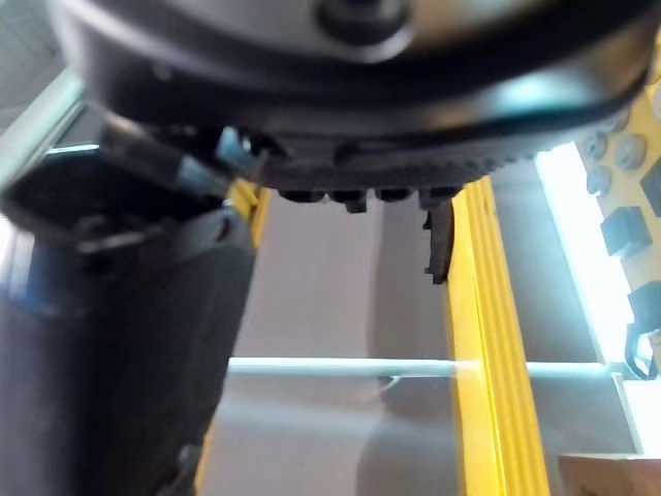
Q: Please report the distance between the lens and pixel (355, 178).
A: It's 7.4 centimeters away.
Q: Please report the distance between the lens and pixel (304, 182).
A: It's 7.7 centimeters away.
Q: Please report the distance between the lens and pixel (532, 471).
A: It's 31.5 centimeters away.
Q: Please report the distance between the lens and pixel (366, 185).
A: It's 7.9 centimeters away.
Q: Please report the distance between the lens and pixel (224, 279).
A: It's 6.9 centimeters away.
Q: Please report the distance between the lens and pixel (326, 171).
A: It's 7.1 centimeters away.
